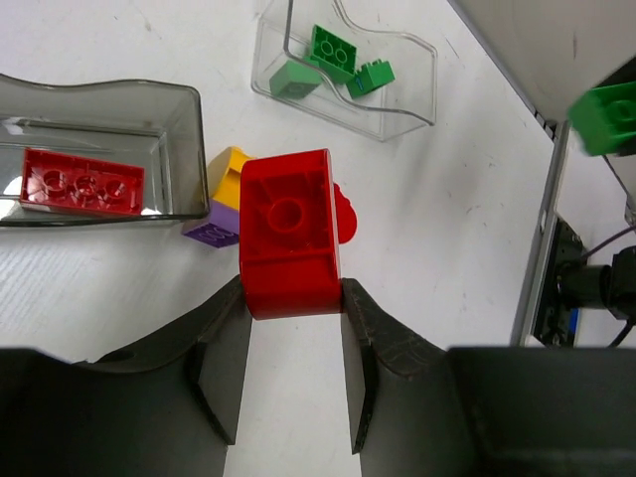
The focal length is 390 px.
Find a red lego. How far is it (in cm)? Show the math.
Location: (61, 183)
Opposite edges: (78, 213), (86, 158)
Span in the image = sqrt((86 - 78)^2 + (213 - 158)^2) = 56 px
Physical span ≈ 3.4 cm
Depth = focal length * physical span / span in the image = 390 * 3.4 / 56 = 23.7 cm
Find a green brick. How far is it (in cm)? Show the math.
Location: (294, 79)
Opposite edges: (279, 97), (308, 67)
Span in the image = sqrt((308 - 279)^2 + (97 - 67)^2) = 42 px
Physical span ≈ 3.6 cm
Depth = focal length * physical span / span in the image = 390 * 3.6 / 42 = 33.4 cm
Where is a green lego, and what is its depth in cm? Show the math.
Location: (603, 113)
Opposite edges: (600, 88), (610, 152)
Span in the image = sqrt((610 - 600)^2 + (152 - 88)^2) = 65 px
Physical span ≈ 3.6 cm
Depth = focal length * physical span / span in the image = 390 * 3.6 / 65 = 21.6 cm
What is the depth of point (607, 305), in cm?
51.1
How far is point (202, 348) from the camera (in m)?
0.082
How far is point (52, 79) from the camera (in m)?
0.250
